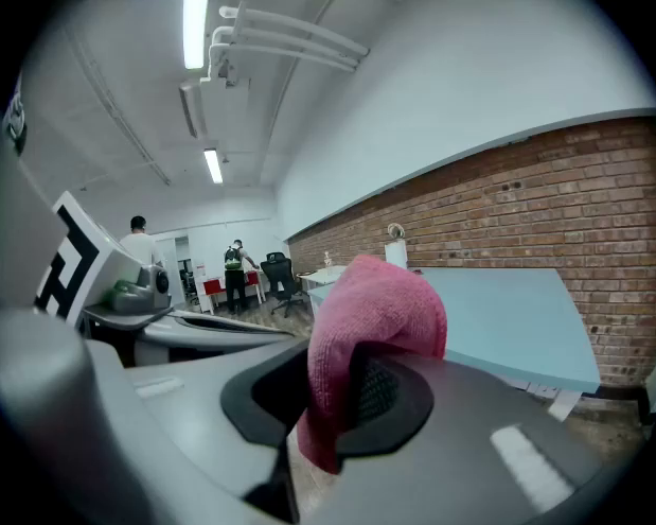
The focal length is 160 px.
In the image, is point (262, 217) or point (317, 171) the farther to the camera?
point (262, 217)

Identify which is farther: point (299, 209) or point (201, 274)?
point (201, 274)

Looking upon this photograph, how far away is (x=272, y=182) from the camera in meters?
4.288

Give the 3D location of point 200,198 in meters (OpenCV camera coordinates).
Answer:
(-3.425, -1.687, 3.475)

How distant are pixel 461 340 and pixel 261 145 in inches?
148.60

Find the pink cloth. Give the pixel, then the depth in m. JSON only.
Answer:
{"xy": [376, 299], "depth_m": 0.079}

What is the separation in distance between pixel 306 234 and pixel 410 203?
2252 millimetres

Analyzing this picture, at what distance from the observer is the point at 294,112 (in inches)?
75.50

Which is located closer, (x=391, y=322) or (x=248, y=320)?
(x=391, y=322)

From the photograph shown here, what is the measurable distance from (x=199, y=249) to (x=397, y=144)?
466.8 cm

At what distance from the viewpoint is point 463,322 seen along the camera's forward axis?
1.107ft

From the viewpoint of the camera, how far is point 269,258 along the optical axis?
2.511 metres

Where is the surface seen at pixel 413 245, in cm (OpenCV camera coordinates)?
(66.6, -13.0, 114.4)

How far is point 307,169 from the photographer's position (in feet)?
7.418

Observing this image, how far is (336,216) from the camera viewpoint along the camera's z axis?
205.3 cm

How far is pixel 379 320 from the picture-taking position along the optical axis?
0.075 meters

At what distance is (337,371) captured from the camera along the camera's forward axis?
2.97 inches

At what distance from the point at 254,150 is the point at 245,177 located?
1176 millimetres
